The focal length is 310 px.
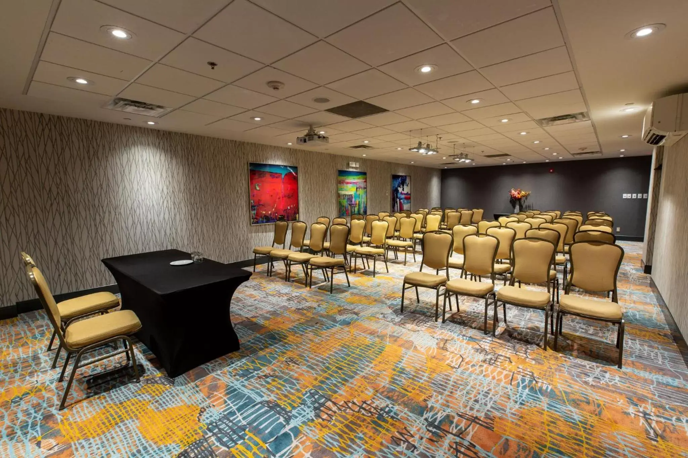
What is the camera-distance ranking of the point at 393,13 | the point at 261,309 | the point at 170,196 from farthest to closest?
the point at 170,196, the point at 261,309, the point at 393,13

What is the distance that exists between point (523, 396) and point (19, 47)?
202 inches

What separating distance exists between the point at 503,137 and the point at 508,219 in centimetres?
194

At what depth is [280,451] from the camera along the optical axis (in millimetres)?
2047

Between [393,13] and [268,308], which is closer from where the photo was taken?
[393,13]

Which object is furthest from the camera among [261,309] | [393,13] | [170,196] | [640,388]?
[170,196]

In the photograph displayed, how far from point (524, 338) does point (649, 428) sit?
4.58 feet

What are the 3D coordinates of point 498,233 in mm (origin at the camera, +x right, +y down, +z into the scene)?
(2622, 74, 5246)

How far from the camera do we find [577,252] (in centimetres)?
352

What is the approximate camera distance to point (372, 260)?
8016 millimetres

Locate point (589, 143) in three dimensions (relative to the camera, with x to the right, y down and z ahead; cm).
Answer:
(650, -226, 816)

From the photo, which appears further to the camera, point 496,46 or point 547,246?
point 547,246

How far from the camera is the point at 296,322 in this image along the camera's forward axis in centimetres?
409

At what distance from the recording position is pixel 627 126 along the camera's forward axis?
19.6ft

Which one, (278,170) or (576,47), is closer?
(576,47)

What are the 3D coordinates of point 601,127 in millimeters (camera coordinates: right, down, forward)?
(5068, -2004, 6066)

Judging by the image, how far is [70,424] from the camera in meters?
2.31

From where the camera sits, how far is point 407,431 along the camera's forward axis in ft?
7.20

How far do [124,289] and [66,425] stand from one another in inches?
71.7

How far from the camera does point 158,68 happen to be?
123 inches

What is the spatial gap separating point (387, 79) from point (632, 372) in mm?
3795

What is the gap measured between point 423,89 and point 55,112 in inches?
215

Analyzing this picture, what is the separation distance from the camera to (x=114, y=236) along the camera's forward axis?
5.47m
